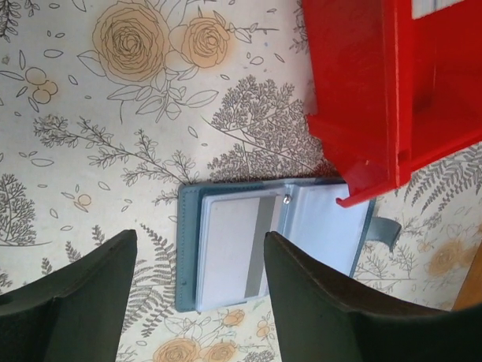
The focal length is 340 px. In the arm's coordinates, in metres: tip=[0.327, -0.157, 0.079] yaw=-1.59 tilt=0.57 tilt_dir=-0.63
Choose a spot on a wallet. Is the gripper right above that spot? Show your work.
Wallet: pixel (230, 213)
Going straight down, the gripper lands at: (162, 177)
Offset right in the image ≈ 0.042 m
Offset up in the image ≈ -0.026 m
Image right, in the arm's axes = (cos(yaw), sin(yaw)) = (cos(-1.59), sin(-1.59)) = (-0.019, -1.000)
Image up, in the arm's axes = (-sin(yaw), cos(yaw)) = (1.000, -0.019)
Move = offset right × image right + offset up × image up = 0.042 × (-0.019, -1.000) + (-0.026) × (1.000, -0.019) = (-0.027, -0.042) m
New position = tip + move = (0.327, -0.157) + (-0.027, -0.042) = (0.300, -0.199) m
Length of the move = √((-0.027)² + (-0.042)²) = 0.050 m
Lined up (within 0.02 m)? 0.050 ≥ 0.02, so no
